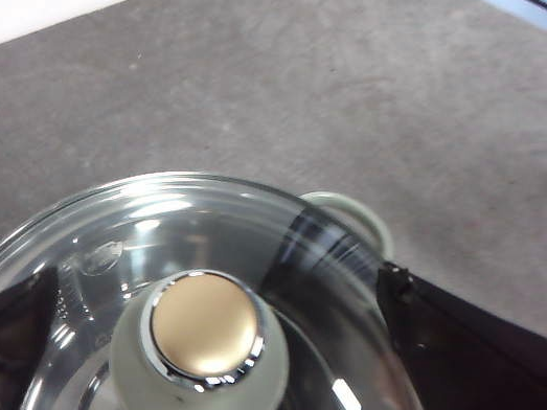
jaw alignment to the knob near column 203, row 324: left 0.6 centimetres, then down 3.8 centimetres
estimated depth of the knob near column 203, row 324: 17.6 centimetres
